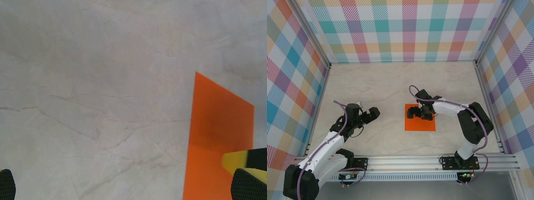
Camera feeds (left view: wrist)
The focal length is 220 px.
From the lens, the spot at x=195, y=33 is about 32.0 centimetres away.
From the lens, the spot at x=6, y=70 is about 15.7 centimetres away.
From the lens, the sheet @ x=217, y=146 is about 33.7 centimetres away.
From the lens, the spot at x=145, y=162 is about 24.0 centimetres away.
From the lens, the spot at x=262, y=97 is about 46.0 centimetres away.
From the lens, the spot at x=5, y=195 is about 8.5 centimetres away.
